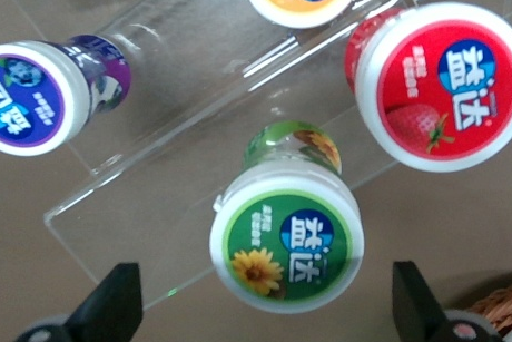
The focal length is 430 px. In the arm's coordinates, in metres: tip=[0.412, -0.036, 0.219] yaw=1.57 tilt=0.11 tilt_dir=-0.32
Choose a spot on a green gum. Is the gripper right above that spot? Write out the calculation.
Green gum: pixel (287, 235)
Where the gripper would land: (270, 266)
Error right in the image ≈ 0.006 m
Error up in the image ≈ 0.014 m
Image right, in the arm's axes = (cos(yaw), sin(yaw)) = (cos(1.57), sin(1.57)) = (0.001, 1.000)
Image up, in the arm's axes = (-sin(yaw), cos(yaw)) = (-1.000, 0.001)
Move = error right × image right + error up × image up = 0.006 × (0.001, 1.000) + 0.014 × (-1.000, 0.001) = (-0.014, 0.006) m
New position = tip + move = (0.412, -0.036) + (-0.014, 0.006) = (0.398, -0.030) m
Distance to move = √((-0.014)² + 0.006²) = 0.015 m
Lined up (within 0.02 m)? 0.015 < 0.02, so yes
